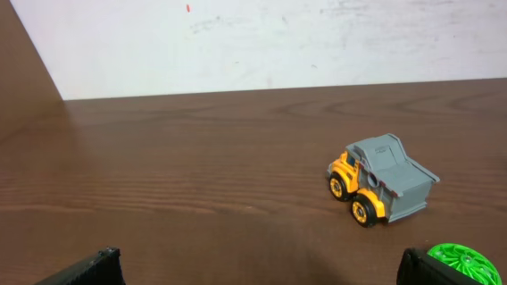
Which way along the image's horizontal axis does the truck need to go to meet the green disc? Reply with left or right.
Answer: Right
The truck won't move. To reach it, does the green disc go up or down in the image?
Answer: Up
